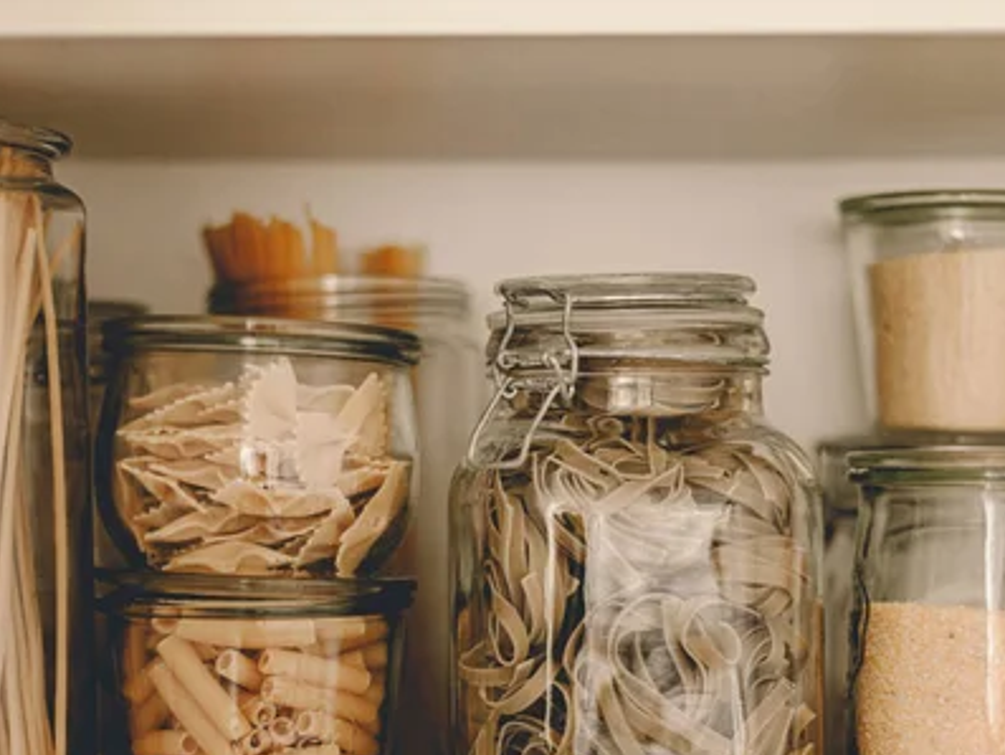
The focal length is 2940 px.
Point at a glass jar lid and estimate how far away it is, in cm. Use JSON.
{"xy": [262, 338], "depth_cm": 99.5}
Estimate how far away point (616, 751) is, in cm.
96.8
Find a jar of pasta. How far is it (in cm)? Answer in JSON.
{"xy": [634, 609], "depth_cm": 97.1}
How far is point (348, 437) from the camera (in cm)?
99.6
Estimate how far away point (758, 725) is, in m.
0.982
